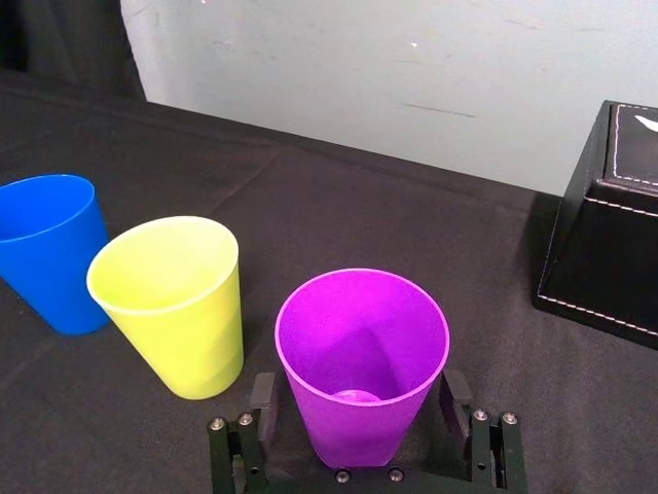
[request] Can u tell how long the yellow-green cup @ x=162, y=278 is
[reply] 89 mm
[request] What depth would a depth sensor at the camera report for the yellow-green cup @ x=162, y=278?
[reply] 212 mm
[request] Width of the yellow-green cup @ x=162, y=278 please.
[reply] 60 mm
